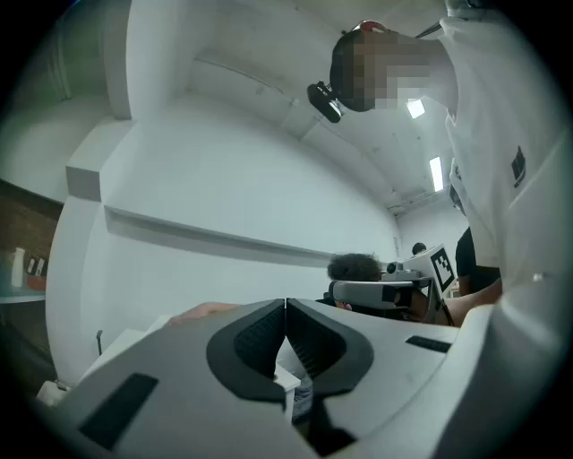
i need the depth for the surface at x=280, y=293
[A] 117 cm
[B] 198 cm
A
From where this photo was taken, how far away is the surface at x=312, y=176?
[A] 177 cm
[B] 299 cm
A
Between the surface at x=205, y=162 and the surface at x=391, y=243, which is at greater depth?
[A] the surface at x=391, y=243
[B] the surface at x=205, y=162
A
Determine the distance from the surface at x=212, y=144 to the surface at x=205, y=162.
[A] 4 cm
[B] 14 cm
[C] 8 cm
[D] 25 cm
D
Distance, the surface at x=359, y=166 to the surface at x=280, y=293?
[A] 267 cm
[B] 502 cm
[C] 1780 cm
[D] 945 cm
A
